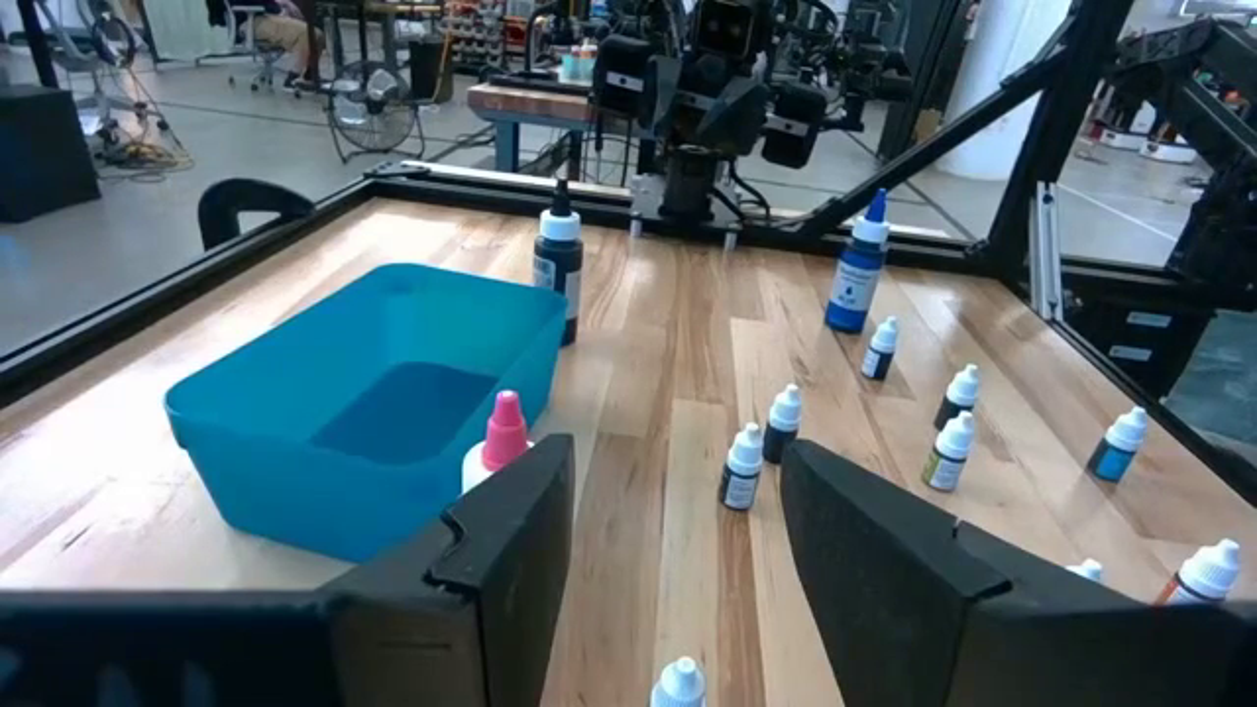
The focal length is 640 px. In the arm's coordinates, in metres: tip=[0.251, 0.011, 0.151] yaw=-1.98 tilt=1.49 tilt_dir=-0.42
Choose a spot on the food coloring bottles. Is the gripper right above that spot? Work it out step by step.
Food coloring bottles: pixel (745, 468)
Spot straight below the gripper: below the picture
Error right in the picture: about 0.058 m
Error up in the picture: about 0.177 m
Picture right, in the arm's axes = (cos(yaw), sin(yaw)) = (cos(-1.98), sin(-1.98)) = (-0.398, -0.917)
Picture up, in the arm's axes = (-sin(yaw), cos(yaw)) = (0.917, -0.398)
Move = error right * picture right + error up * picture up = 0.058 * (-0.398, -0.917) + 0.177 * (0.917, -0.398) = (0.139, -0.124) m
Goal = tip + move = (0.251, 0.011) + (0.139, -0.124) = (0.390, -0.113) m
Length of the move = sqrt(0.139^2 + (-0.124)^2) = 0.186 m
Lined up (within 0.02 m)? 0.186 >= 0.02, so no
